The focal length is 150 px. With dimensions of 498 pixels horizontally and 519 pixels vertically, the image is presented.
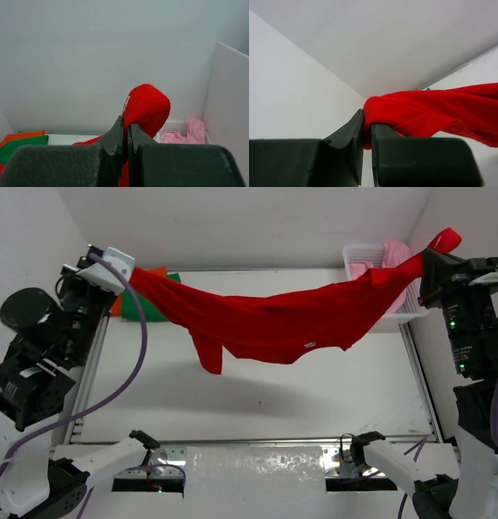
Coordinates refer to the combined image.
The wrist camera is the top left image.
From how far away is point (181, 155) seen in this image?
0.107ft

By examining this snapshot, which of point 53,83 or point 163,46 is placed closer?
point 163,46

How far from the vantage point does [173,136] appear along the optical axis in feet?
2.829

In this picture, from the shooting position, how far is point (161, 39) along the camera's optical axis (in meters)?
0.670

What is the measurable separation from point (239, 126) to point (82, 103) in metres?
0.751

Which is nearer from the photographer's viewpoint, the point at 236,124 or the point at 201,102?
the point at 236,124

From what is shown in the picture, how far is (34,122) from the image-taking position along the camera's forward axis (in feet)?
3.310

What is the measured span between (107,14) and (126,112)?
24.88 inches

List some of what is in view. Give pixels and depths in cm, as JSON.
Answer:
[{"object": "white lattice basket", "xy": [171, 127], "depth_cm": 89.1}]

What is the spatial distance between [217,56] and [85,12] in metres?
0.606

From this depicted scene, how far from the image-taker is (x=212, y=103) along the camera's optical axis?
28.63 inches

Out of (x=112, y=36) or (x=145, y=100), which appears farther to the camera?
(x=112, y=36)

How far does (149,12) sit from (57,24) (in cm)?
41.2

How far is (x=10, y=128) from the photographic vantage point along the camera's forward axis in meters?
1.055

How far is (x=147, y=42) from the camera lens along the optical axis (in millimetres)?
682

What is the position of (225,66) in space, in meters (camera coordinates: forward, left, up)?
(0.606, -0.408, 0.125)

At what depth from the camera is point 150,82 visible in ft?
2.562

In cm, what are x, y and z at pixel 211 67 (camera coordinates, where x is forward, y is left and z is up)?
(71.2, -41.1, 14.2)
